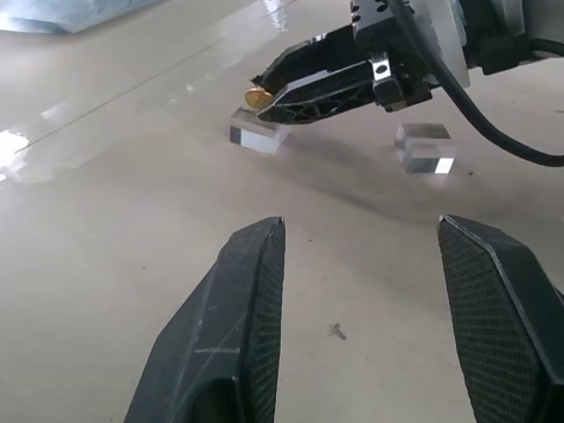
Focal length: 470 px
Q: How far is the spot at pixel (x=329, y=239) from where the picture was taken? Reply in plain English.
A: The spot at pixel (x=329, y=239) sits about 23.7 centimetres away.
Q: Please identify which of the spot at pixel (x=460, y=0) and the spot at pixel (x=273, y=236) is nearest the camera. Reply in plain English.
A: The nearer one is the spot at pixel (x=273, y=236).
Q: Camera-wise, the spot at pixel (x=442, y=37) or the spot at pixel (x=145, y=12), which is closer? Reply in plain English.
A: The spot at pixel (x=442, y=37) is closer to the camera.
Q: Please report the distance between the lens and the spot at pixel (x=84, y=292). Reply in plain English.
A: 20.7 centimetres.
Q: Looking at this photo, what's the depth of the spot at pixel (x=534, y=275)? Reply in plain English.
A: Roughly 6.9 centimetres.
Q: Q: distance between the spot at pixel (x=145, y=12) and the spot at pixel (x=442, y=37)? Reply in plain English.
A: The distance is about 30.6 centimetres.
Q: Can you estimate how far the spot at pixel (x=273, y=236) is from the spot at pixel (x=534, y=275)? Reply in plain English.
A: Looks like 4.7 centimetres.
